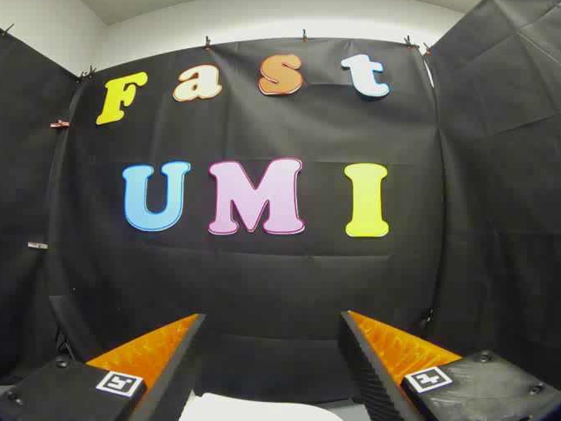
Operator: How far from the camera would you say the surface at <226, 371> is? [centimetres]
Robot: 94.8
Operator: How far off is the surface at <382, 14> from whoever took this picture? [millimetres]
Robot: 1050
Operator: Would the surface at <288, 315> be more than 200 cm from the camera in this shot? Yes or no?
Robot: no
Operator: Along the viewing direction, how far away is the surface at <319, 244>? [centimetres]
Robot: 93.2
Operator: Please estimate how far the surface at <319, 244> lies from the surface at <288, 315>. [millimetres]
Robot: 333
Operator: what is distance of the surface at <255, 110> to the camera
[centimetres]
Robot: 102.4
